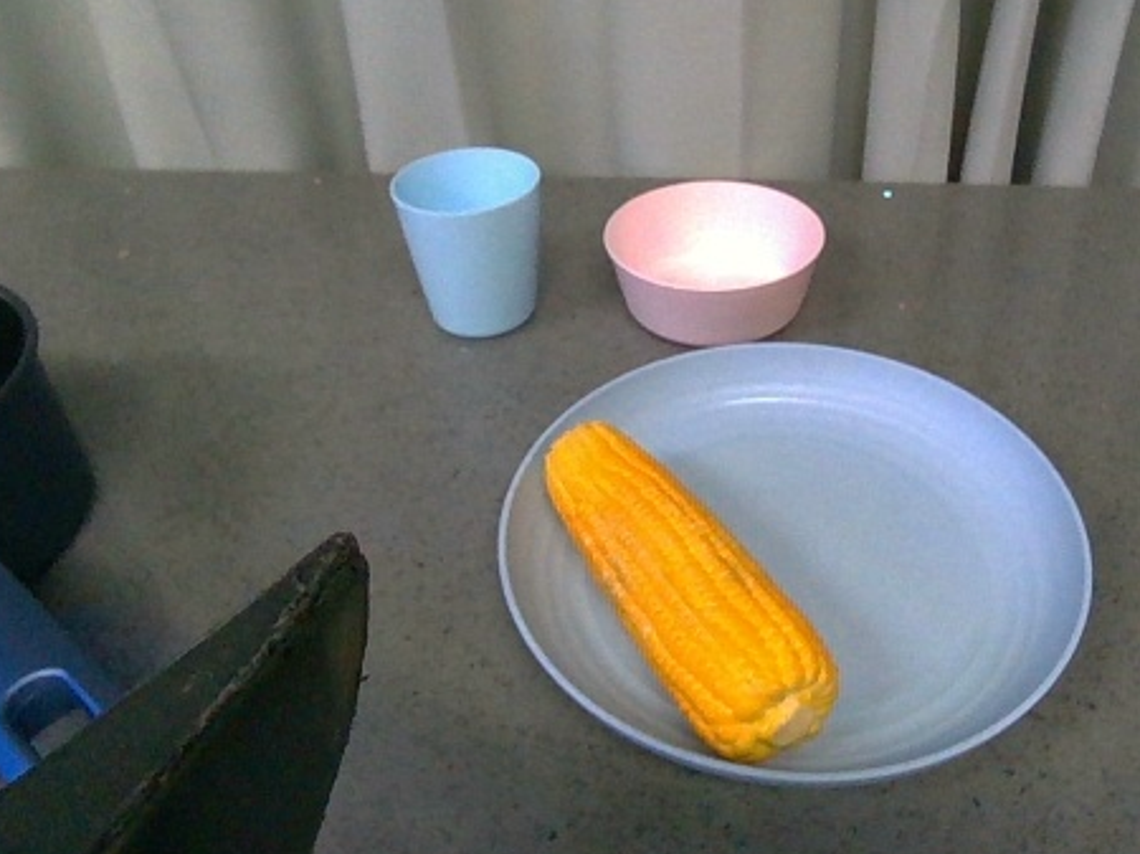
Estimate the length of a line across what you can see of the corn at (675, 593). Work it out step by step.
Real size ≈ 4.8 cm
Opposite edges: (626, 627), (741, 548)
Size in the image = sqrt((741 - 626)^2 + (627 - 548)^2) = 140 px
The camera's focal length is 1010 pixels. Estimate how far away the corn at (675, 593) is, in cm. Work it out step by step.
Depth = focal length * real size / size in the image = 1010 * 4.8 / 140 = 34.6 cm
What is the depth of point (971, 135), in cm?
69.0
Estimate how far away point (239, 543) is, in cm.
41.9
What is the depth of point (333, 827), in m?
0.32
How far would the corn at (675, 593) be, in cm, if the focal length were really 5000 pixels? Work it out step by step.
Depth = focal length * real size / size in the image = 5000 * 4.8 / 140 = 171.4 cm
